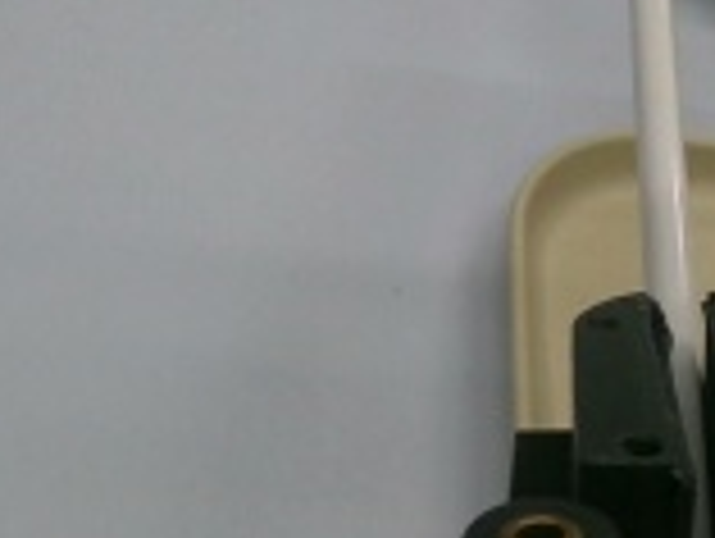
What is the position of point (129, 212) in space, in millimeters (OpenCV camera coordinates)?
(-44, -11, 216)

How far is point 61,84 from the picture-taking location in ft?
0.79

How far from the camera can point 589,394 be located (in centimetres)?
8.5

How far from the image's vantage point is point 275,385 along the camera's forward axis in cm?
18.9

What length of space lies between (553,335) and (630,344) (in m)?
0.10

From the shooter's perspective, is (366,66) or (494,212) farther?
(366,66)

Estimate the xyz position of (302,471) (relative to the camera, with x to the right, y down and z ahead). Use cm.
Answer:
(-0.9, 3.5, 17.7)

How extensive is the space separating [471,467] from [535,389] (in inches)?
0.75

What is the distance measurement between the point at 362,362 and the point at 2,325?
0.210ft

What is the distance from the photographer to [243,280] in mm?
205

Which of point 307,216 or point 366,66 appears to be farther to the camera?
point 366,66

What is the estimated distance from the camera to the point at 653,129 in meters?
0.14

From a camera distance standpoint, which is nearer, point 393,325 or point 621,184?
point 393,325

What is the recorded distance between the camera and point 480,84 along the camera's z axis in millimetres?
252

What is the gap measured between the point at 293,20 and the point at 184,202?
69mm

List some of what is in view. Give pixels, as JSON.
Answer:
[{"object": "thin white chopstick", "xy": [653, 75]}]

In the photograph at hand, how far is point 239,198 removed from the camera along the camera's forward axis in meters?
0.22

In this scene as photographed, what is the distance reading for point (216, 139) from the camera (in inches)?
9.13
